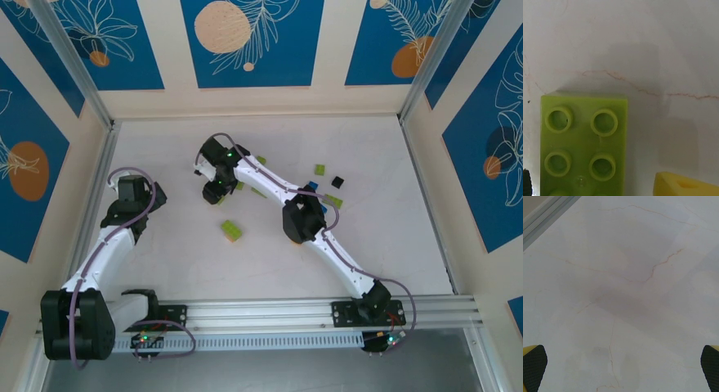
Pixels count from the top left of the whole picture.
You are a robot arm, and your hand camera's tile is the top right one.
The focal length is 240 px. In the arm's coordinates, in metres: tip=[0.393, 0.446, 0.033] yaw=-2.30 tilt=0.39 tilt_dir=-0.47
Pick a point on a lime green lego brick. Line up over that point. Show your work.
Lime green lego brick: at (583, 162)
Spot straight below the gripper: (592, 181)
Offset right in the picture ≈ -0.003 m
Offset up in the picture ≈ 0.008 m
Picture right, in the arm's axes = (cos(yaw), sin(yaw)) = (cos(-2.30), sin(-2.30)) = (-0.666, -0.746)
Picture up, in the arm's axes = (-sin(yaw), cos(yaw)) = (0.746, -0.666)
Move = offset right * picture right + offset up * picture up = -0.003 * (-0.666, -0.746) + 0.008 * (0.746, -0.666) = (0.008, -0.003) m
New position = tip + move = (0.393, 0.446) + (0.008, -0.003) = (0.401, 0.443) m
Length of the move = sqrt(0.008^2 + (-0.003)^2) = 0.009 m
Lined up to begin with (within 0.02 m)? 0.009 < 0.02, so yes
